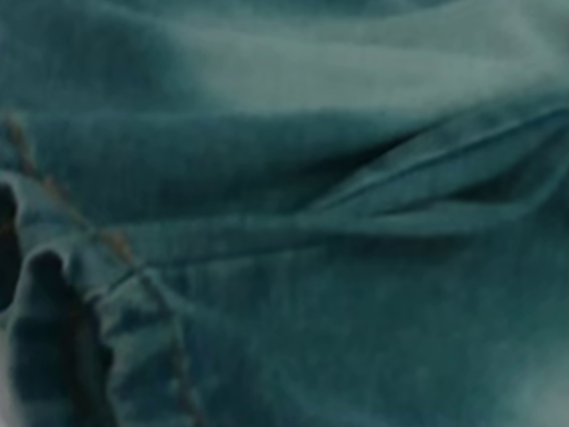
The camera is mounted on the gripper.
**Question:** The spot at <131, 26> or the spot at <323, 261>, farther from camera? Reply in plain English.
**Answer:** The spot at <131, 26> is farther.

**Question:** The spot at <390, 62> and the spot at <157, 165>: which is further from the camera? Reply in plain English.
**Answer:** the spot at <390, 62>

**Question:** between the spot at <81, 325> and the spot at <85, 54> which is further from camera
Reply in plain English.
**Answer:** Probably the spot at <85, 54>.

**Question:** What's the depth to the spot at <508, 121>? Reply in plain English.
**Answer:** Close to 13.7 inches.

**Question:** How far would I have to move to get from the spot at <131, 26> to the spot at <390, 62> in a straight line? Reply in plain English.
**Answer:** That's roughly 3.0 inches.

